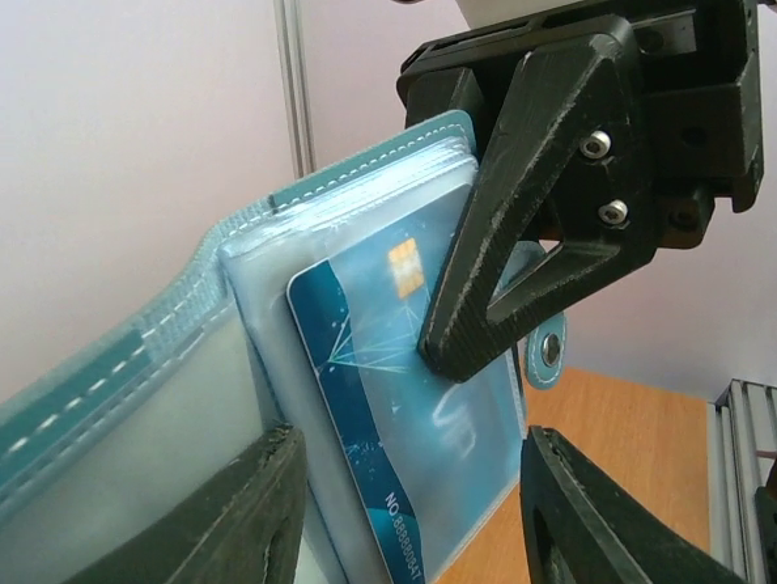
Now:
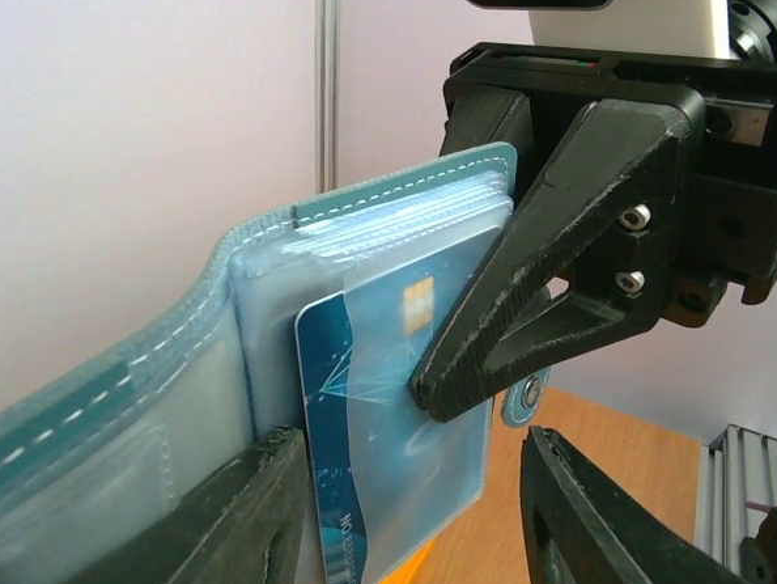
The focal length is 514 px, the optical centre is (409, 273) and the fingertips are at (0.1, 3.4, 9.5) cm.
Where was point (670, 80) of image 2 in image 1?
[594, 16]
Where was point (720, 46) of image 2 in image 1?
out of view
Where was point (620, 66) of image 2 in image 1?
[548, 20]
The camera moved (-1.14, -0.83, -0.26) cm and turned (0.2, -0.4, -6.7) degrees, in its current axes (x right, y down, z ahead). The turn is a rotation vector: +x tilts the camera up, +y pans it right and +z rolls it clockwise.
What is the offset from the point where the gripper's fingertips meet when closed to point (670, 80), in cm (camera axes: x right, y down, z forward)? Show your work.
Same point in image 1: (594, 16)
Lens distortion: small
Corrected for the turn = (594, 16) rotated by (-0.2, 0.4, 6.7) degrees = (626, 41)
Parallax in x = 626 - 670 = -44 px
Pixels from centre = 626 - 409 = 217 px
Depth = (focal length · move right - pixels from centre · move ahead) / parallax = (514 · (-1.14) - 217 · (-0.26)) / (-44) = (-585.96 - (-56.42)) / (-44) = -529.54 / (-44) = 12.0 cm
Right of the camera = (x - centre x) · depth / focal length = (670 - 409) · 12.0 / 514 = 6.1 cm
Down from the camera = (y - centre y) · depth / focal length = (80 - 273) · 12.0 / 514 = -4.5 cm
From the fingertips = (right, down, depth) - fingertips = (6.1, -4.5, 12.0) - (0.1, 3.4, 9.5) = (6.0, -7.9, 2.5) cm
Would closing now pinch that exact spot? no
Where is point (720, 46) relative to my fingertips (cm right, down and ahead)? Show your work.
Same point in image 1: out of view, so can't triangulate
Depth by eye ≈ 11.8 cm
Right of the camera = (x - centre x) · depth / focal length = (720 - 409) · 11.8 / 514 = 7.1 cm
Down from the camera = (y - centre y) · depth / focal length = (46 - 273) · 11.8 / 514 = -5.2 cm
From the fingertips = (right, down, depth) - fingertips = (7.1, -5.2, 11.8) - (0.1, 3.4, 9.5) = (7.0, -8.6, 2.3) cm
Would closing now pinch that exact spot? no
